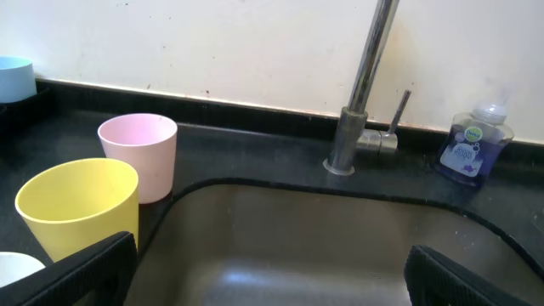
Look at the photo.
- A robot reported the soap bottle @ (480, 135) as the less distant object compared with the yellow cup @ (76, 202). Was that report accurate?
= no
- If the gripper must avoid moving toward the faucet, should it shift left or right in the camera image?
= left
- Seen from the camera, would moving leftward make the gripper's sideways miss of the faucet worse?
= yes
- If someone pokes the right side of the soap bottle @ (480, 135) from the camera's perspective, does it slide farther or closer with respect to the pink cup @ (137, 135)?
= closer
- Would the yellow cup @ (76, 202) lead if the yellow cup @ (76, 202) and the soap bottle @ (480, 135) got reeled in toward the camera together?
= yes
